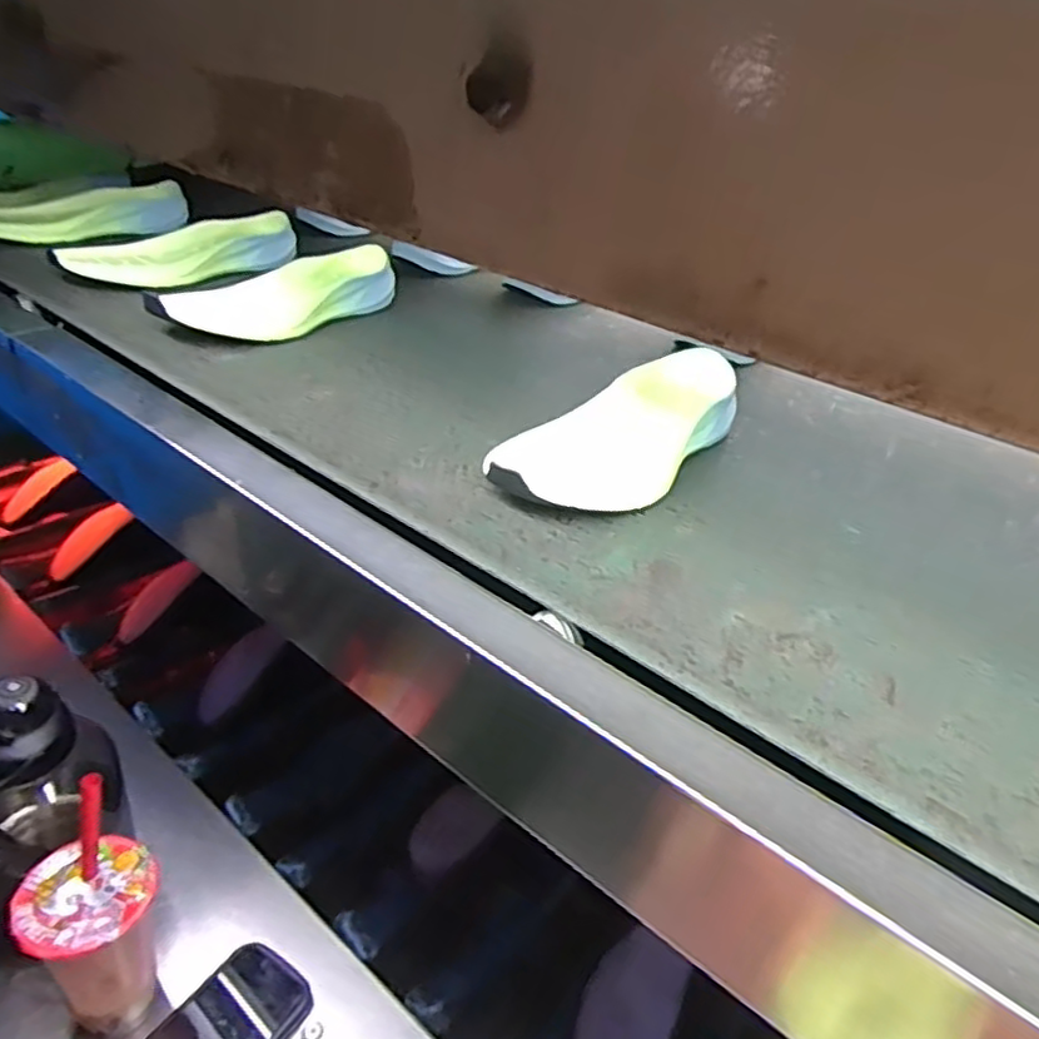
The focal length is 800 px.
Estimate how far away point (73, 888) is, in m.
0.542
